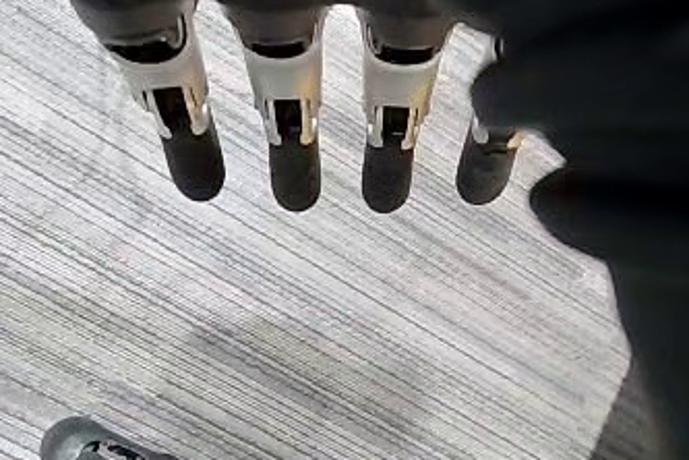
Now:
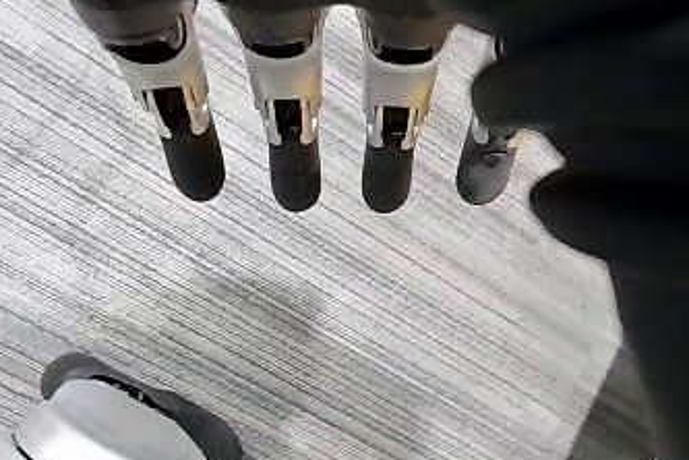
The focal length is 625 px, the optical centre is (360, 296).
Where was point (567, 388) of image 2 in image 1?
[564, 443]
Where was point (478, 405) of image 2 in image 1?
out of view
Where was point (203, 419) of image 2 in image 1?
out of view
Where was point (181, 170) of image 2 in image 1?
on the gripper
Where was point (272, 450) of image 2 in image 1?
out of view
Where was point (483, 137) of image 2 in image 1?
on the gripper
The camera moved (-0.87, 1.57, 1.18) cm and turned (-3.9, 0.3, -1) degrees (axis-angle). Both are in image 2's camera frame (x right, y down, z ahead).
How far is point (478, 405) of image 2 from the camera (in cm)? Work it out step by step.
In image 1: out of view, so can't triangulate
Depth ≈ 62.7 cm
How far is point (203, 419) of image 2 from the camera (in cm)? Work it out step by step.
In image 1: out of view, so can't triangulate
Depth ≈ 53.3 cm
